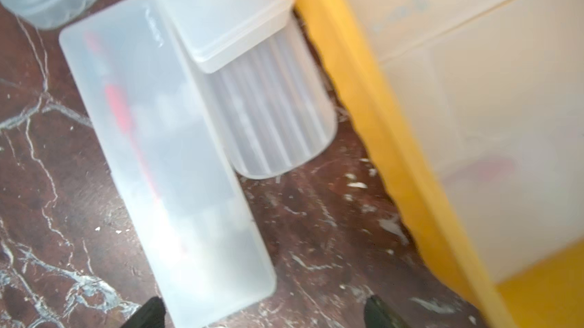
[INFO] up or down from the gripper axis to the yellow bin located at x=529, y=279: Down.
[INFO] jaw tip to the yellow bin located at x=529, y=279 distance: 15.8 centimetres.
